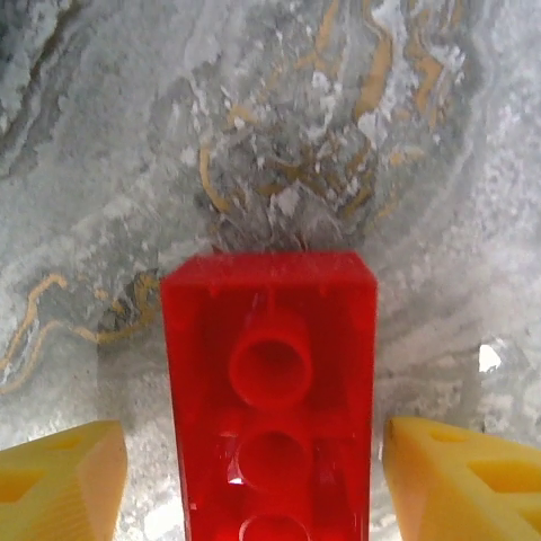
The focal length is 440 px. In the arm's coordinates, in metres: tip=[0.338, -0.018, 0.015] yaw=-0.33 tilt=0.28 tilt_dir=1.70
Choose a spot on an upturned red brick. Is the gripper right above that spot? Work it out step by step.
Upturned red brick: pixel (269, 372)
Where the gripper would land: (254, 437)
Offset right in the picture: about 0.005 m
Offset up in the picture: about 0.024 m
Picture right, in the arm's axes = (cos(yaw), sin(yaw)) = (cos(-0.33), sin(-0.33)) = (0.946, -0.324)
Picture up, in the arm's axes = (-sin(yaw), cos(yaw)) = (0.324, 0.946)
Move = offset right * picture right + offset up * picture up = 0.005 * (0.946, -0.324) + 0.024 * (0.324, 0.946) = (0.013, 0.021) m
New position = tip + move = (0.338, -0.018) + (0.013, 0.021) = (0.351, 0.003) m
Distance to move = sqrt(0.013^2 + 0.021^2) = 0.025 m
Lined up (within 0.02 m)? 0.025 >= 0.02, so no
